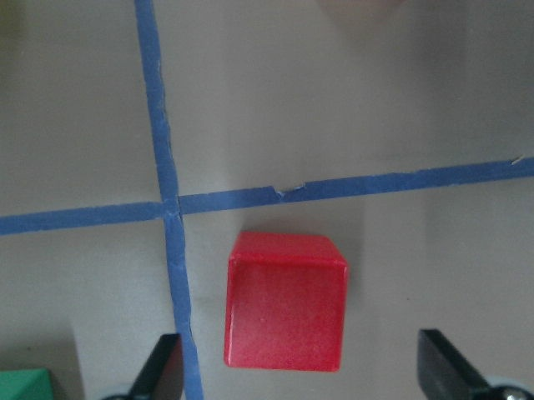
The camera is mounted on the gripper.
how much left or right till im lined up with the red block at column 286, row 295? Approximately 0.2 inches to the left.
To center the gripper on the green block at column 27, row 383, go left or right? Left for the green block at column 27, row 383.
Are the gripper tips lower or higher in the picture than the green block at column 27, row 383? The gripper tips are higher in the picture.
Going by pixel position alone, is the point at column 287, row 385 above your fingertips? No.
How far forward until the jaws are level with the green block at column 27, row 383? 1.3 inches in the pointing direction.
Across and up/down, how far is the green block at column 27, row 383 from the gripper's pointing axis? Go 5.4 inches to the left and 1.6 inches down.
